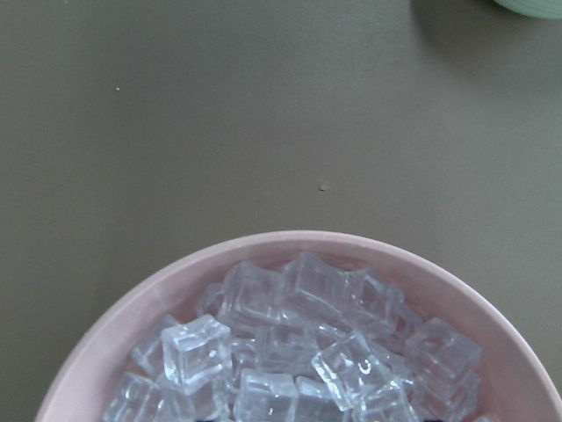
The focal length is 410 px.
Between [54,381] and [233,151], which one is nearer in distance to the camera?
[54,381]

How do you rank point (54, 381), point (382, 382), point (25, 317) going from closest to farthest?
point (54, 381), point (382, 382), point (25, 317)

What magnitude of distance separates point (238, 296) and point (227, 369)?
0.031m

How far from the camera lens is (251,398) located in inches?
6.67

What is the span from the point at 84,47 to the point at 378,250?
22.6 centimetres

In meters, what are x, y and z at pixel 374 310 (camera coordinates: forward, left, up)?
(0.171, -0.039, -0.042)

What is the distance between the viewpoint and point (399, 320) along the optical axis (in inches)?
6.80

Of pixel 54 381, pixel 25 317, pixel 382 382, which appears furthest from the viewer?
pixel 25 317

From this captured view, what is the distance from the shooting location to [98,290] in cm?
24.4

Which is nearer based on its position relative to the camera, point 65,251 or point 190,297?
point 190,297

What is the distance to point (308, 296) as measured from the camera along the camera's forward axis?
170 millimetres

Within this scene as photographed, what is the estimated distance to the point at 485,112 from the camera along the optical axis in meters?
0.255

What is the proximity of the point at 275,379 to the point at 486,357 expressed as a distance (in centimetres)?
8.8

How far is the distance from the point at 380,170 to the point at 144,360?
16.8cm

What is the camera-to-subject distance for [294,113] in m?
0.254

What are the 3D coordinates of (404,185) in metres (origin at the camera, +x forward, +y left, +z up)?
(0.251, -0.076, 0.015)

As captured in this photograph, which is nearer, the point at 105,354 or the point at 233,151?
the point at 105,354

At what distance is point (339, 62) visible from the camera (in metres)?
0.258

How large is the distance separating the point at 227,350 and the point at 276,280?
36 millimetres

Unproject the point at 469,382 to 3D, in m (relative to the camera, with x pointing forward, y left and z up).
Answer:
(0.174, -0.081, -0.074)

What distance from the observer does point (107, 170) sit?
250 mm

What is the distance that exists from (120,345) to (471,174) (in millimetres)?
217

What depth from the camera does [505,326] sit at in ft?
0.479
